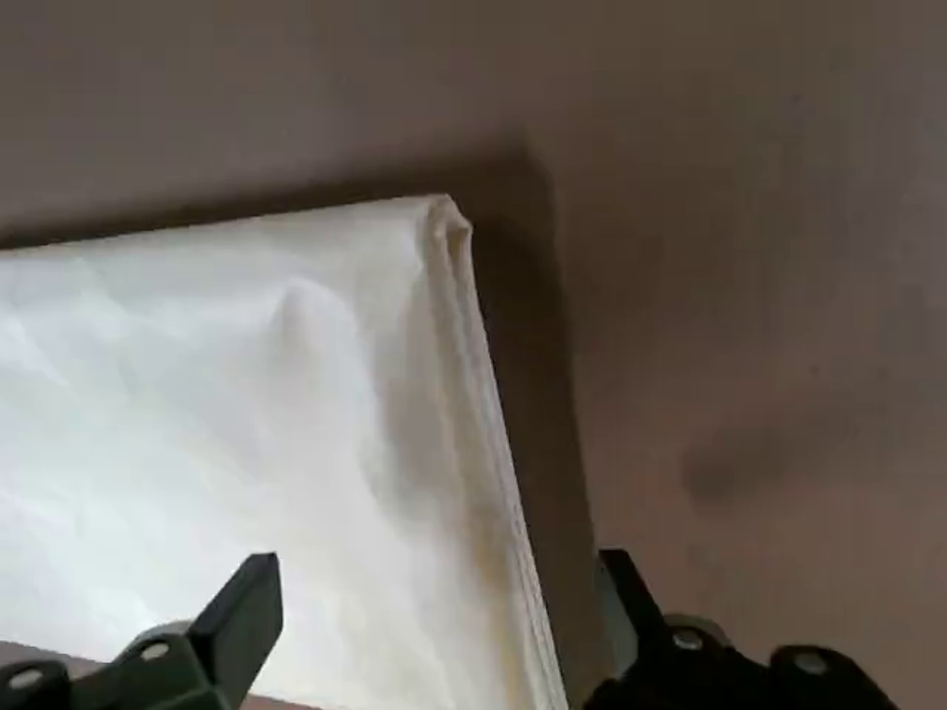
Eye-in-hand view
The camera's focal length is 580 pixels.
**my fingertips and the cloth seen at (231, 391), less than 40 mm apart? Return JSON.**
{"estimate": false}

